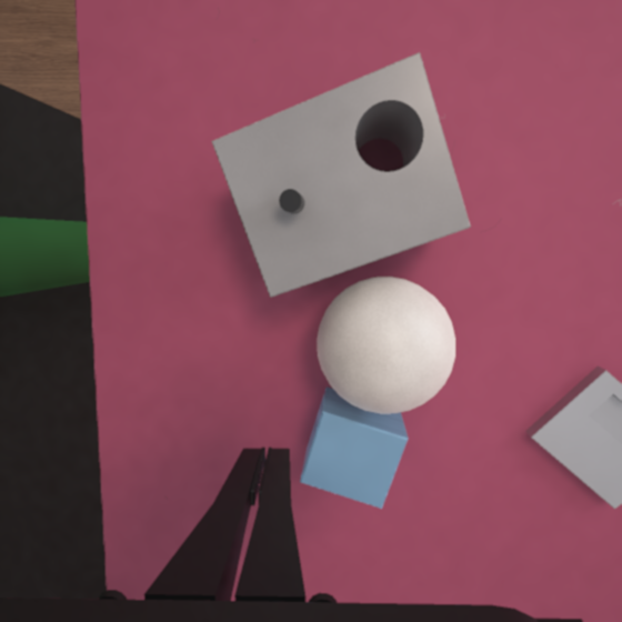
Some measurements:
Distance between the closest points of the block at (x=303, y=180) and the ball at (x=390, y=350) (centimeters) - 1 centimetre
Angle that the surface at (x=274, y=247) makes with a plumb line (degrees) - 90°
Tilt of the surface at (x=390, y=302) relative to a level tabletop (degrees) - 49°
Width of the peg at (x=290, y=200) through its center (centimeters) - 1 centimetre
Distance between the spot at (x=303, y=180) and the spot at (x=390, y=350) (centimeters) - 8 centimetres
